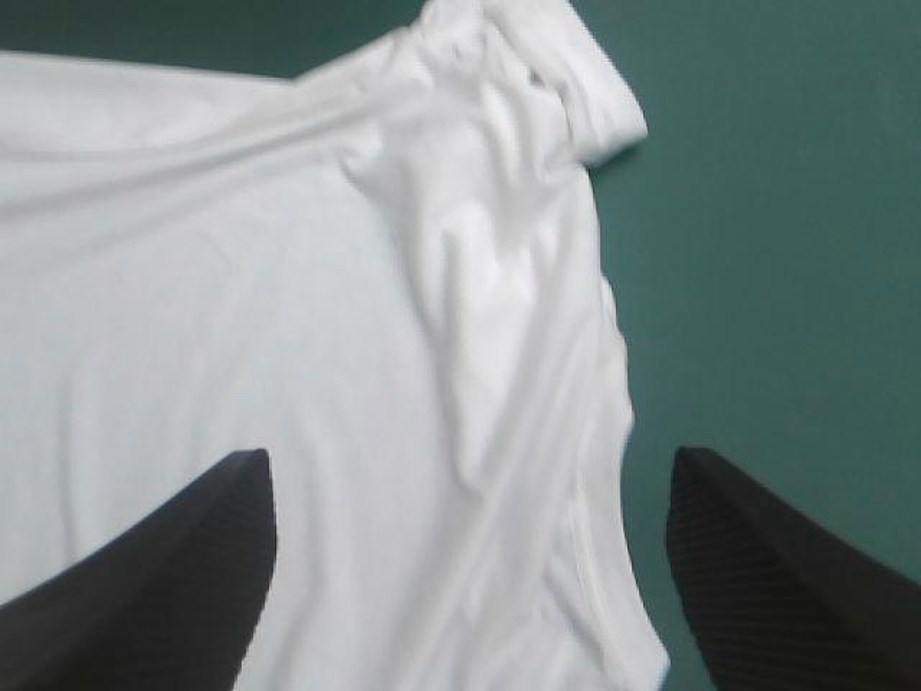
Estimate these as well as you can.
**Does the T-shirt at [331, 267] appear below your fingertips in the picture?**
No.

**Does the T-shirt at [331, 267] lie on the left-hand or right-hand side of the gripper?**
From what I can see, left.

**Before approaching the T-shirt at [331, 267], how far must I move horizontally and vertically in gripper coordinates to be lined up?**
Go 7.6cm left and 4.7cm down.

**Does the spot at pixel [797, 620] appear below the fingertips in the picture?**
Yes.

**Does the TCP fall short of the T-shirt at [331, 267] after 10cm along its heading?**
Yes

